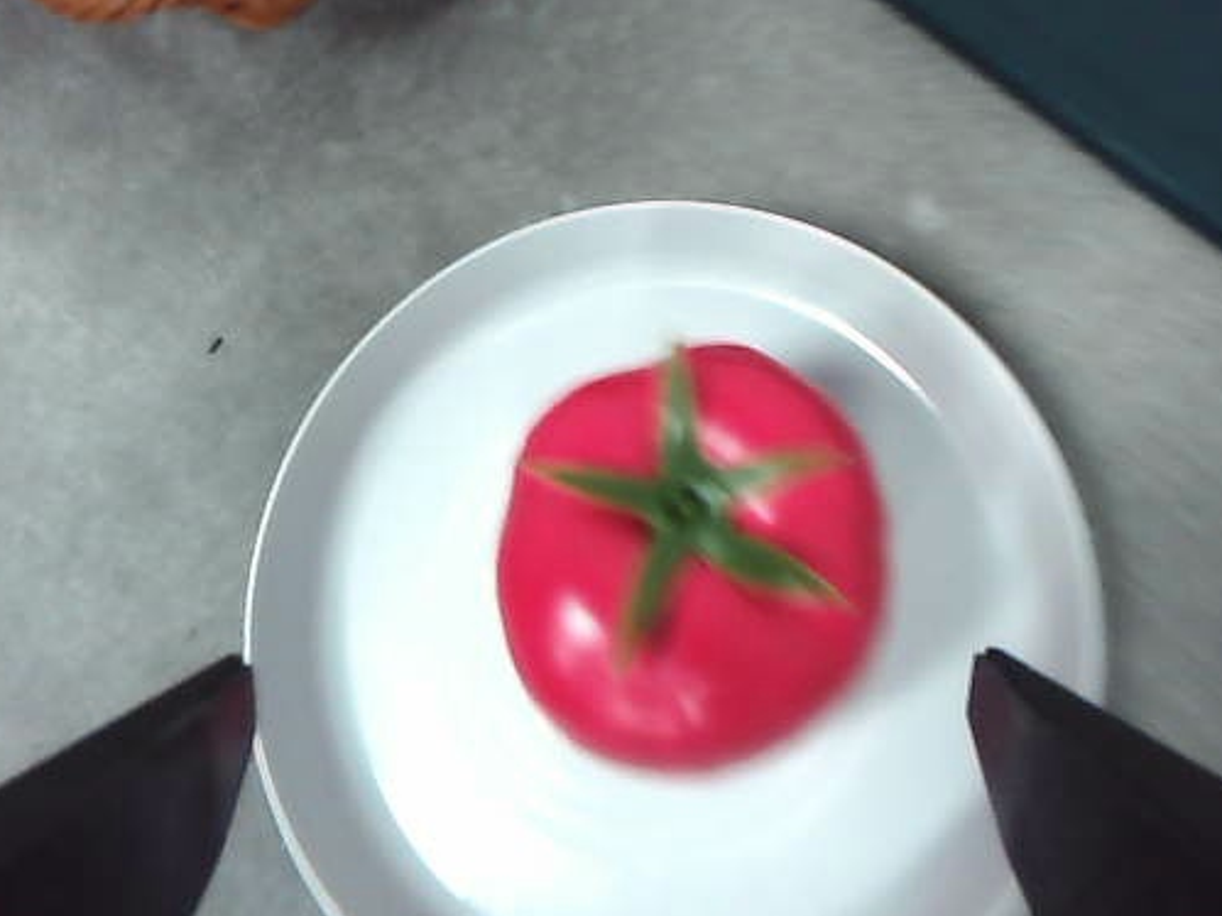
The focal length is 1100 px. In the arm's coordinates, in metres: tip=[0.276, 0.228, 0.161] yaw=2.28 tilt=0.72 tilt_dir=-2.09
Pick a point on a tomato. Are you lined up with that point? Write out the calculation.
Tomato: at (691, 554)
Where the gripper would land, going straight down: (740, 719)
Offset right in the picture ≈ -0.006 m
Offset up in the picture ≈ 0.028 m
Picture right, in the arm's axes = (cos(yaw), sin(yaw)) = (cos(2.28), sin(2.28)) = (-0.651, 0.759)
Picture up, in the arm's axes = (-sin(yaw), cos(yaw)) = (-0.759, -0.651)
Move = offset right × picture right + offset up × picture up = -0.006 × (-0.651, 0.759) + 0.028 × (-0.759, -0.651) = (-0.017, -0.023) m
New position = tip + move = (0.276, 0.228) + (-0.017, -0.023) = (0.259, 0.205) m
Length of the move = √((-0.017)² + (-0.023)²) = 0.029 m
Lined up (within 0.02 m)? 0.029 ≥ 0.02, so no
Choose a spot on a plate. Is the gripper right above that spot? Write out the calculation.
Plate: at (400, 576)
Where the gripper would land, going straight down: (740, 719)
Offset right in the picture ≈ -0.090 m
Offset up in the picture ≈ 0.035 m
Picture right, in the arm's axes = (cos(yaw), sin(yaw)) = (cos(2.28), sin(2.28)) = (-0.651, 0.759)
Picture up, in the arm's axes = (-sin(yaw), cos(yaw)) = (-0.759, -0.651)
Move = offset right × picture right + offset up × picture up = -0.090 × (-0.651, 0.759) + 0.035 × (-0.759, -0.651) = (0.032, -0.091) m
New position = tip + move = (0.276, 0.228) + (0.032, -0.091) = (0.308, 0.137) m
Length of the move = √(0.032² + (-0.091)²) = 0.096 m
Lined up (within 0.02 m)? 0.096 ≥ 0.02, so no
